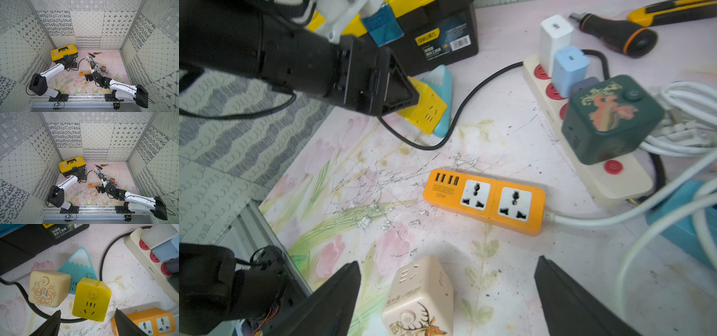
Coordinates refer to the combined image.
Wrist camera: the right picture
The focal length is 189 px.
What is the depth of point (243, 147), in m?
0.47
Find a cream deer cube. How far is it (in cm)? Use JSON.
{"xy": [420, 296], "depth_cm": 17.5}
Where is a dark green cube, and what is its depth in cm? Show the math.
Location: (613, 116)
Edges: (598, 82), (625, 154)
Size in the image = √((625 - 598)² + (154 - 82)²) = 77 px
Real size ≈ 7.5 cm
Distance from the camera = focal length · real size / size in the image = 189 · 7.5 / 77 = 18.4 cm
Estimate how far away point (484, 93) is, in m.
0.37
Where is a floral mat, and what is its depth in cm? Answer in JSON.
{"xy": [383, 188], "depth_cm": 35.6}
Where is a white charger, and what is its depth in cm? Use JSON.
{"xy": [554, 38], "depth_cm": 24.1}
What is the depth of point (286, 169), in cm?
55.8
